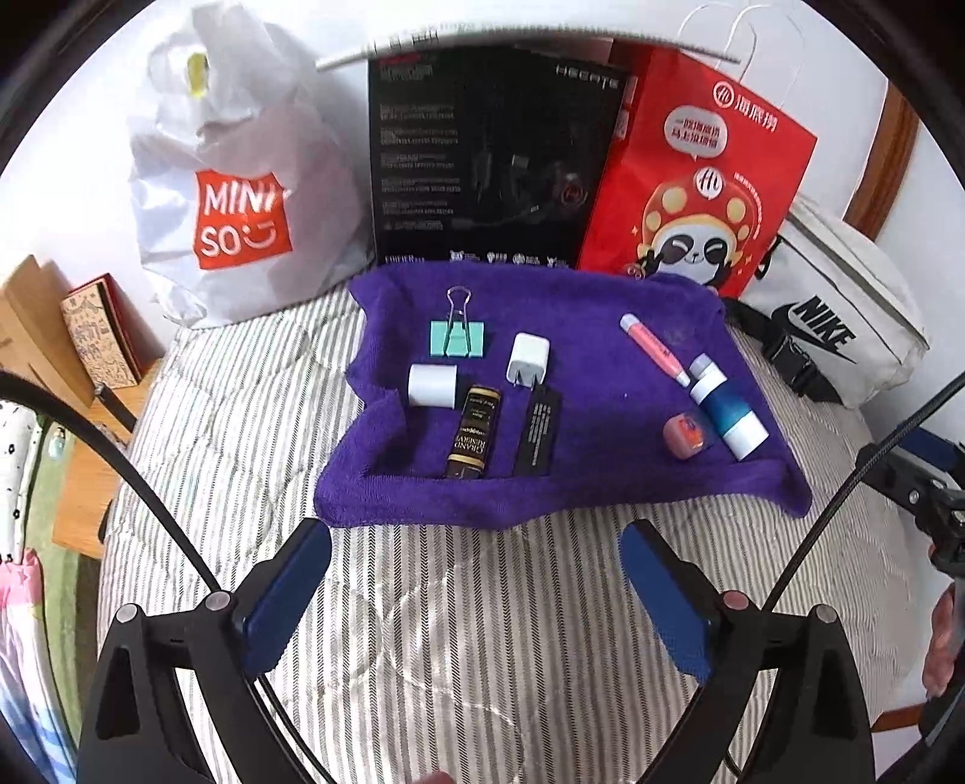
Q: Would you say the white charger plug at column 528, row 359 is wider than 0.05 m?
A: No.
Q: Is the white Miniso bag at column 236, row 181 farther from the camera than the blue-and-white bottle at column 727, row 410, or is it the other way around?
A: blue-and-white bottle
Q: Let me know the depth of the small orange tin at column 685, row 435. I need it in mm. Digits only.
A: 245
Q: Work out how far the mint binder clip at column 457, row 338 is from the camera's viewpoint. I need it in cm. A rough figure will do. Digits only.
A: 28
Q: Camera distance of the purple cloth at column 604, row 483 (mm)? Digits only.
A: 207
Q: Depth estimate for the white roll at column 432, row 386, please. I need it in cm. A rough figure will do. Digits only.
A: 24
